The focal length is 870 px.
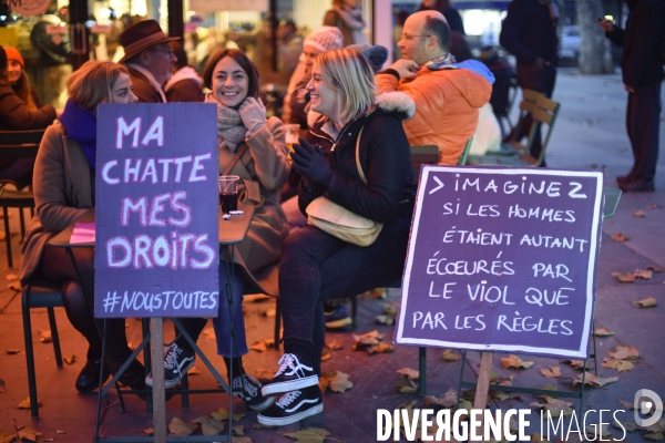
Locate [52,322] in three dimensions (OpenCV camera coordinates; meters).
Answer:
(-1.49, 0.54, 4.64)

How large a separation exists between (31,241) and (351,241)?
156 cm

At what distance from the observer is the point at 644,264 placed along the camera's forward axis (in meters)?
6.15

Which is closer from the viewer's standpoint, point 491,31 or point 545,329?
point 545,329

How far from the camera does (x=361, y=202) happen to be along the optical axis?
402cm

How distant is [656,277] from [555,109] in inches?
55.2

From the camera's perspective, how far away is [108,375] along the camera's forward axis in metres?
4.48

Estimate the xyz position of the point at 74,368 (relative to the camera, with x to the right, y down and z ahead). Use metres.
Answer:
(-1.38, 0.79, 4.67)

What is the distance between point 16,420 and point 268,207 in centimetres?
159

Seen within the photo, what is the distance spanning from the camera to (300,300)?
155 inches

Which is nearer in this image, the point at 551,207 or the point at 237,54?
the point at 551,207

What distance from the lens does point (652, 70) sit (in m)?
7.91

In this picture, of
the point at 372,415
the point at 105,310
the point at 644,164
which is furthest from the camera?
the point at 644,164

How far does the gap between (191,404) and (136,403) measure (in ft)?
0.87

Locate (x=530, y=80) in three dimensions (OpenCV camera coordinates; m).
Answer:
(1.96, -1.40, 8.61)

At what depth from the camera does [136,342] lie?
16.4ft

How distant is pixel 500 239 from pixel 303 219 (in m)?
1.98

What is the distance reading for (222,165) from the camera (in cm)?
450

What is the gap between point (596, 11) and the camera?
22.4 meters

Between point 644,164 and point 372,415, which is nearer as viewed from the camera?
point 372,415

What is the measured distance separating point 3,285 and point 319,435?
3143 mm

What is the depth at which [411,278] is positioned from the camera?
3.55 meters

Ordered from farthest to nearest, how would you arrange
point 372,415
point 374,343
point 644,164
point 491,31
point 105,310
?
point 491,31 > point 644,164 > point 374,343 > point 372,415 > point 105,310
